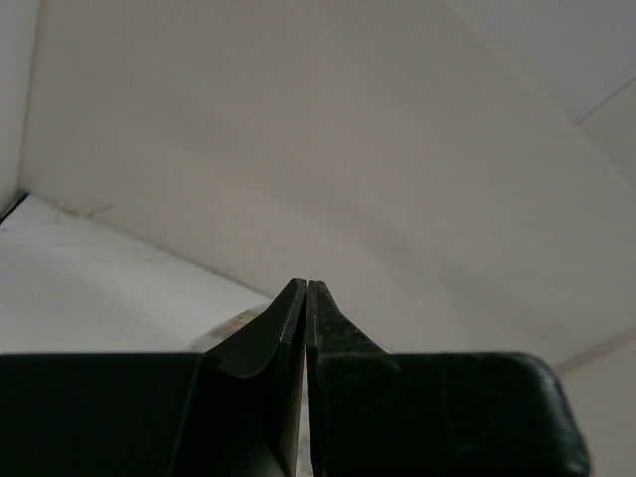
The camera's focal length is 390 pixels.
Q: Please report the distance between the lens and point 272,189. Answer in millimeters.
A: The depth is 589 millimeters.
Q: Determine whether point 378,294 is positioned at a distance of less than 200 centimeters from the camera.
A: Yes
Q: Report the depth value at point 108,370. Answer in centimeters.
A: Looks like 3.3 centimeters.
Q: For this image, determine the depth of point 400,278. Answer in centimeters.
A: It's roughly 72.7 centimeters from the lens.
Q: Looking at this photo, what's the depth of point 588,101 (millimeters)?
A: Close to 491 millimeters.
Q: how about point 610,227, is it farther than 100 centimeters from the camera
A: No
